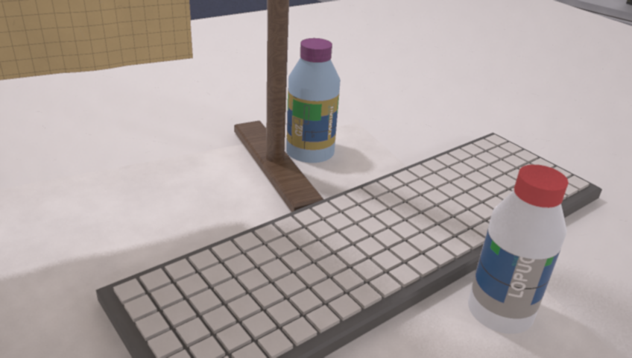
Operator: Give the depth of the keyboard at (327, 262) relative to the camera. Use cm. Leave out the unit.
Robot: 43.1
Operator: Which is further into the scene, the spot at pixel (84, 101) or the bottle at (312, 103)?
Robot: spot at pixel (84, 101)
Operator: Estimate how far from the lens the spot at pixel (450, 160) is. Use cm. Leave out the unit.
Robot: 56.6
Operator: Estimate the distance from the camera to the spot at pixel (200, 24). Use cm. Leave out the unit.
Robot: 91.2
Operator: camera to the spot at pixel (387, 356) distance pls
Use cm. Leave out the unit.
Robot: 38.2
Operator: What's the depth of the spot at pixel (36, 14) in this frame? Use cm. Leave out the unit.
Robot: 39.1
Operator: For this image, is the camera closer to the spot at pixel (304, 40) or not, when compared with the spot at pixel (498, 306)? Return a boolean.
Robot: false
